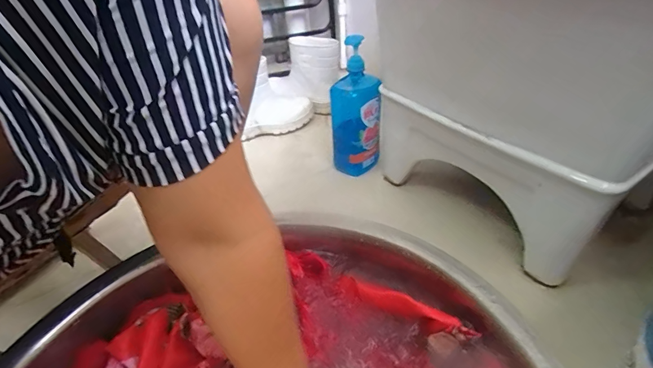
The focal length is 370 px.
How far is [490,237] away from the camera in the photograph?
67.1 cm

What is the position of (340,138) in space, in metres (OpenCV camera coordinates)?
(0.030, -0.099, 0.797)

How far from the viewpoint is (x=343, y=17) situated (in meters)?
1.25

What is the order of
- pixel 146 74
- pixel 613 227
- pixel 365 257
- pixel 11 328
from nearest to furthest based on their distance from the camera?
pixel 146 74, pixel 365 257, pixel 11 328, pixel 613 227

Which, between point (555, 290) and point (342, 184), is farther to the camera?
point (342, 184)

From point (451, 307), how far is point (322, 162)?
1.842ft

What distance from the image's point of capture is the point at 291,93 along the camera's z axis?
108.3 centimetres

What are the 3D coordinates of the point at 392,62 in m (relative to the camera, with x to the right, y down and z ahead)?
(0.115, -0.211, 0.644)

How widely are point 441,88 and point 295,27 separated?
951 millimetres

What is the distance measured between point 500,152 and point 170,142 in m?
0.47

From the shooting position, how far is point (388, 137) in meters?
0.79

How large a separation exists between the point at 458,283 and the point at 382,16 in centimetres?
43.9

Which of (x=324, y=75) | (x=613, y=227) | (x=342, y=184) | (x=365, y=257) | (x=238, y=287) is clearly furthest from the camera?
(x=324, y=75)

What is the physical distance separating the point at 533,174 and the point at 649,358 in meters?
0.24

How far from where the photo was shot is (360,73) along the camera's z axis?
2.423ft

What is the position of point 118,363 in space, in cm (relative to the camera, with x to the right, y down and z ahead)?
(-22.2, 19.1, 39.3)

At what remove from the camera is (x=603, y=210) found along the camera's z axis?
471mm

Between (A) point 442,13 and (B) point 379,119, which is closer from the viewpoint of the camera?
(A) point 442,13

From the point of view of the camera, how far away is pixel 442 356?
0.39 meters

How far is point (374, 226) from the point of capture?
19.66 inches

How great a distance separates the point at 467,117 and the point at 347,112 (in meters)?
0.27

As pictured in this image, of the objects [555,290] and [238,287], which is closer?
[238,287]

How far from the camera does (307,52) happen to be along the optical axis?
104.5 cm
